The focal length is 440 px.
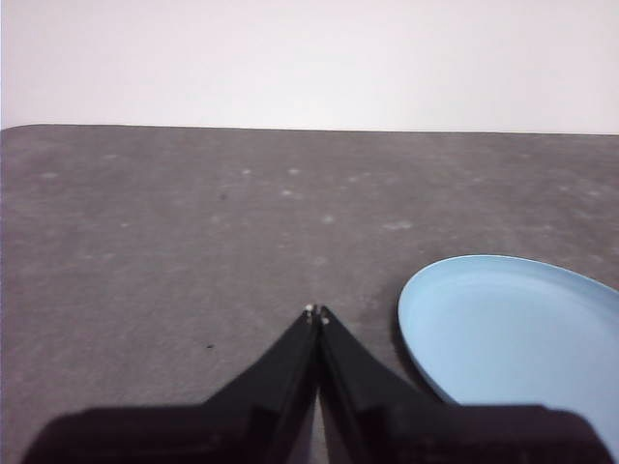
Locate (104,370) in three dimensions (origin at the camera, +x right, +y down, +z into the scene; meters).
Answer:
(-0.135, 0.088, 0.281)

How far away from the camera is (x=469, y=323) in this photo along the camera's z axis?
0.343m

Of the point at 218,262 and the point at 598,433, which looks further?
the point at 218,262

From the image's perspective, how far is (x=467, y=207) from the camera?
542mm

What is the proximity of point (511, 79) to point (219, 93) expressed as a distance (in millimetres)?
514

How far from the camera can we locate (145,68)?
0.686m

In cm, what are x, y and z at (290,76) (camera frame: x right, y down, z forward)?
(-4.3, -25.8, 72.7)

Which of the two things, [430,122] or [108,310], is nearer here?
[108,310]

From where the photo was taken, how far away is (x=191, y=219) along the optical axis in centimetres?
46.2

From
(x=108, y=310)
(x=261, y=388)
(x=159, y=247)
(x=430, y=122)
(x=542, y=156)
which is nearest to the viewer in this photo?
(x=261, y=388)

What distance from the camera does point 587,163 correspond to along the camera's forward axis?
0.720 m

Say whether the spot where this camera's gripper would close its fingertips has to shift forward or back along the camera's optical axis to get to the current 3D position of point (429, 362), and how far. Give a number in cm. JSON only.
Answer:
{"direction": "forward", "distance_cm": 17.1}

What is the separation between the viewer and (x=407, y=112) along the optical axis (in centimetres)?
78.9

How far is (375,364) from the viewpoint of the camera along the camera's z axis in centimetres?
9.4

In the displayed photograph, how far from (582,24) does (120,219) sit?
80.7 cm

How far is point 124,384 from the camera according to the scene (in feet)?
0.896

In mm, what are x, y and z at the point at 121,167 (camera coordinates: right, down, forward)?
(-251, -84, 567)

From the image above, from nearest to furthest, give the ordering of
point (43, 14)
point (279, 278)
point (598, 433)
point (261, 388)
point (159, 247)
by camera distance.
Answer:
1. point (261, 388)
2. point (598, 433)
3. point (279, 278)
4. point (159, 247)
5. point (43, 14)

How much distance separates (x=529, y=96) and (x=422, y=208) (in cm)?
44.4

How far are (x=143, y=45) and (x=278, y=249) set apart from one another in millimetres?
451

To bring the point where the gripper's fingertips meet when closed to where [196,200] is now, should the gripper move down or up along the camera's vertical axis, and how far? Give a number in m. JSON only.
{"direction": "up", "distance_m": 0.064}

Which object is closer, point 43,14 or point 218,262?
point 218,262

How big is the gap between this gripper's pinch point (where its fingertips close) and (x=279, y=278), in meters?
0.251

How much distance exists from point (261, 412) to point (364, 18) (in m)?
0.742

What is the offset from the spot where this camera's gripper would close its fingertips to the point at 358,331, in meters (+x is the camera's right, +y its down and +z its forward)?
(0.031, 0.048, 0.199)

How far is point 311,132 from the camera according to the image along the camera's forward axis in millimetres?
757

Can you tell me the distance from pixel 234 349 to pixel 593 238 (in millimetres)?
421
